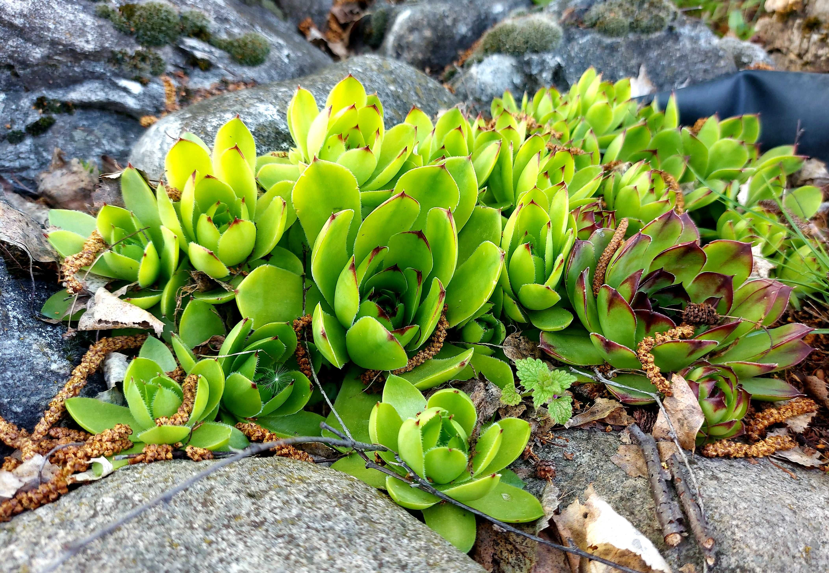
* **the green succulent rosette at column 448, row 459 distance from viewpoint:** 8.6 in
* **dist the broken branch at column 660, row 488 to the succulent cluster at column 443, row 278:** 5.1 in
